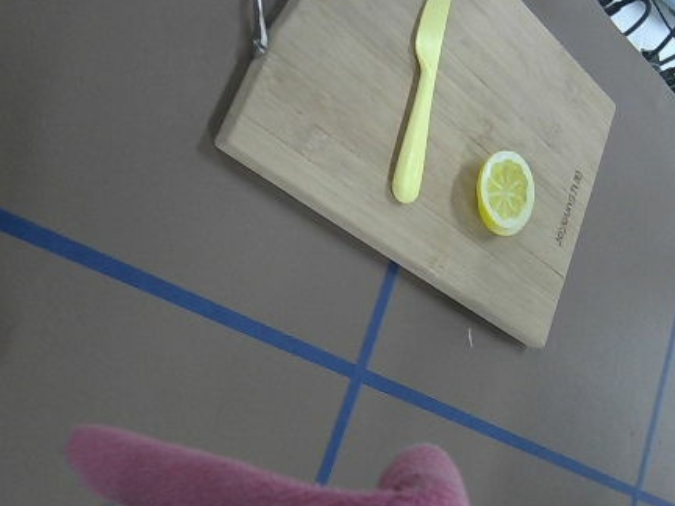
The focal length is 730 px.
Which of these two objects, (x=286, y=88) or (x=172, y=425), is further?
(x=286, y=88)

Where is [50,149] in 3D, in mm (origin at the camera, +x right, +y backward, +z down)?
(-143, -368, -52)

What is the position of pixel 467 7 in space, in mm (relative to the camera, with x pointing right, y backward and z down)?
(96, -534, -182)

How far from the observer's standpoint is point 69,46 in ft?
1.227

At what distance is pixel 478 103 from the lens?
21.32 inches

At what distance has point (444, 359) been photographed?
541mm

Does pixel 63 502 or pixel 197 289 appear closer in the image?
pixel 63 502

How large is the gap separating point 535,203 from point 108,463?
0.444 m

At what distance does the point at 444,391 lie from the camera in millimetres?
541

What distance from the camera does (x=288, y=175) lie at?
43.9cm

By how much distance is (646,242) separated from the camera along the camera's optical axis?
0.715 meters

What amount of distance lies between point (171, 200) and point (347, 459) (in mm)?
209

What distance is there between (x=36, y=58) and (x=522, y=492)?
0.483 m

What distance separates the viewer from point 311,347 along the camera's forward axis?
466 millimetres

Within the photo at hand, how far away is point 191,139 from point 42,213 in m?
0.091

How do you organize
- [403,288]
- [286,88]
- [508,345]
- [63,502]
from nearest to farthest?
[63,502] < [286,88] < [403,288] < [508,345]

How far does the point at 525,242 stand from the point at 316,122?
0.717ft

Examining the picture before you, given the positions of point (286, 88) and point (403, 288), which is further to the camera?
point (403, 288)

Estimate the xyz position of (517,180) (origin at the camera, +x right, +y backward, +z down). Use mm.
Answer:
(136, -542, -55)

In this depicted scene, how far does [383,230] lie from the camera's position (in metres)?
0.486

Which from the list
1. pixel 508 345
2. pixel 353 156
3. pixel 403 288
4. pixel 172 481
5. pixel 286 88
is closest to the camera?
pixel 172 481

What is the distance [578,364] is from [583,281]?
0.075 meters

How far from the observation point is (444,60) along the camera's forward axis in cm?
51.9
